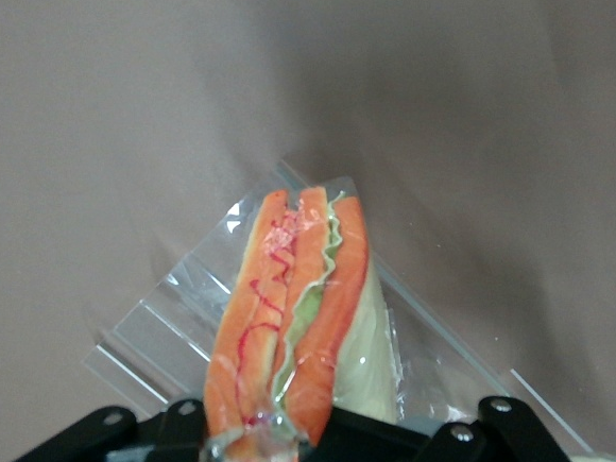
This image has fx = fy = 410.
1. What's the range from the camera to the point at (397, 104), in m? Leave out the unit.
0.332
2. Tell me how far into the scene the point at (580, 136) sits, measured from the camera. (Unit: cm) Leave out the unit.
34.1
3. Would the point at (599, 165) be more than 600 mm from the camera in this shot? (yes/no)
No.
